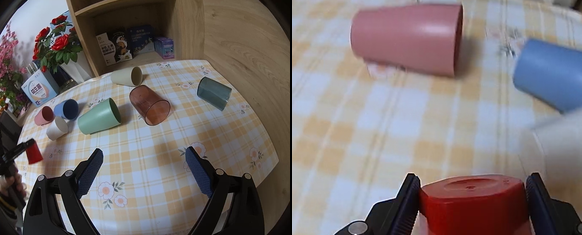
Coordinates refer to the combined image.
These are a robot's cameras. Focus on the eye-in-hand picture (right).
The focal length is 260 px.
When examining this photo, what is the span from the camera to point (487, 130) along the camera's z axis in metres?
0.231

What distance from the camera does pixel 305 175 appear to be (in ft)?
0.629

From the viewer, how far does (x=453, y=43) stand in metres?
0.216

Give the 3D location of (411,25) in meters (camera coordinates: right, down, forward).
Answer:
(-0.024, -0.081, 0.223)

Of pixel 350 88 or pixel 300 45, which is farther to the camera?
pixel 300 45

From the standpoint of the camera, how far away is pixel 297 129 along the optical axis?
21.7cm

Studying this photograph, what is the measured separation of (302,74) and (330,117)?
0.074 m

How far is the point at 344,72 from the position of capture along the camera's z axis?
0.860ft

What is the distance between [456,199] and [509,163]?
13.1cm

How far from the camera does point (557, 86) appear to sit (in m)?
0.216

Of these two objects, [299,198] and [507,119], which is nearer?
[299,198]

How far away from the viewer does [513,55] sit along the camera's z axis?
0.980 feet

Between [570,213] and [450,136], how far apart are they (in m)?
0.151

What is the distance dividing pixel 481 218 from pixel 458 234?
0.011m

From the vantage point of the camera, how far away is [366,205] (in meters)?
0.182

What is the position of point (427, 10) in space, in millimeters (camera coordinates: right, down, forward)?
(-10, -97, 224)

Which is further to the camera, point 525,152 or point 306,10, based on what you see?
point 306,10
